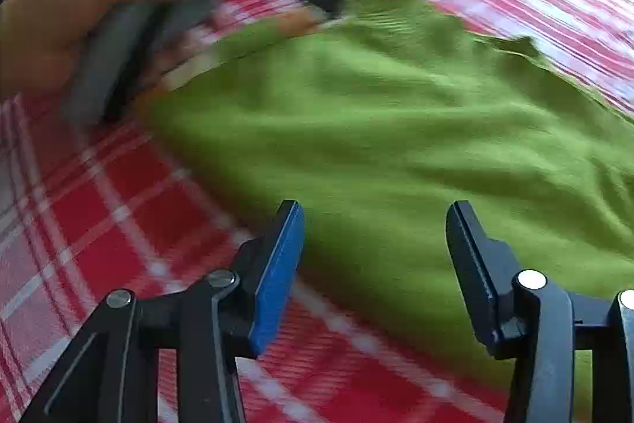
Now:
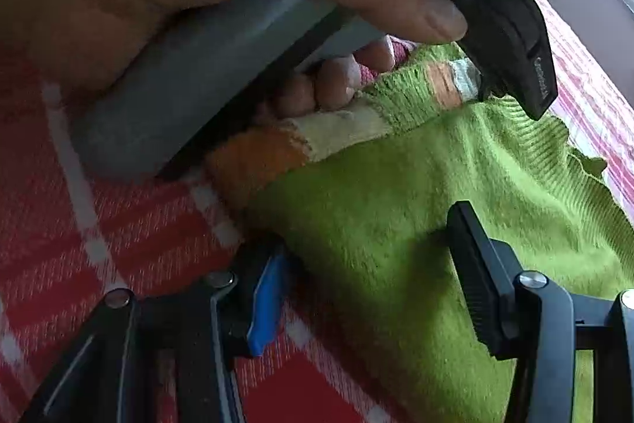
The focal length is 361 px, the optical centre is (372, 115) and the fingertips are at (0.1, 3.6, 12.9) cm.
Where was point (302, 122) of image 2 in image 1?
[170, 74]
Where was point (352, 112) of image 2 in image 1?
[195, 58]
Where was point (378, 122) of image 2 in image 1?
[210, 60]
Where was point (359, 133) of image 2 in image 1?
[197, 69]
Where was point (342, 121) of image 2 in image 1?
[189, 66]
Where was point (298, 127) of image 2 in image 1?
[169, 77]
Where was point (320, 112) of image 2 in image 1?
[180, 64]
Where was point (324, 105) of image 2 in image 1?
[179, 59]
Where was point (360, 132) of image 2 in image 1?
[198, 68]
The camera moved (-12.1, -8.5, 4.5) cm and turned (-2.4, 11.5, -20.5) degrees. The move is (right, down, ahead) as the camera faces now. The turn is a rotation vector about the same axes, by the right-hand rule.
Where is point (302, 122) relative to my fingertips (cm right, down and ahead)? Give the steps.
In image 1: (170, 74)
Lens distortion: too large to triangulate
Depth by eye ≈ 12.0 cm
Right of the camera = (x - centre x) · depth / focal length = (302 - 372) · 12.0 / 361 = -2.3 cm
Down from the camera = (y - centre y) · depth / focal length = (122 - 115) · 12.0 / 361 = 0.2 cm
From the fingertips = (right, down, depth) - fingertips = (-2.3, 0.2, 12.0) - (0.1, 3.6, 12.9) = (-2.4, -3.4, -0.9) cm
Is that point where the fingertips would close? no
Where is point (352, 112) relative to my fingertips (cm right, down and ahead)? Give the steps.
In image 1: (195, 58)
Lens distortion: too large to triangulate
Depth by eye ≈ 13.5 cm
Right of the camera = (x - centre x) · depth / focal length = (352 - 372) · 13.5 / 361 = -0.7 cm
Down from the camera = (y - centre y) · depth / focal length = (112 - 115) · 13.5 / 361 = -0.1 cm
From the fingertips = (right, down, depth) - fingertips = (-0.7, -0.1, 13.5) - (0.1, 3.6, 12.9) = (-0.8, -3.7, 0.6) cm
Is that point where the fingertips would close? no
